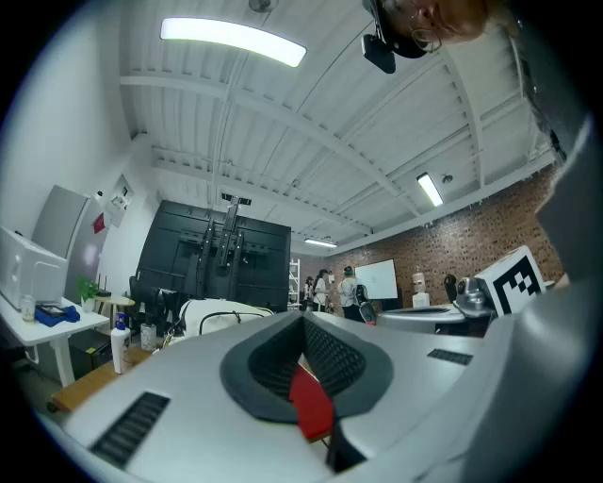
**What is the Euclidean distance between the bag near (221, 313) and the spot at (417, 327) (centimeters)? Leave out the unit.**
48.8

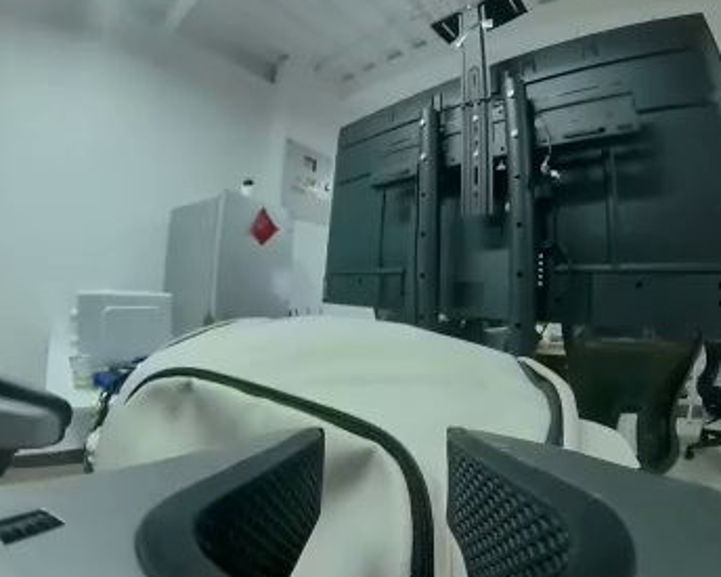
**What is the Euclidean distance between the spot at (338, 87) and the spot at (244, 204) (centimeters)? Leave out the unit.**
175.6

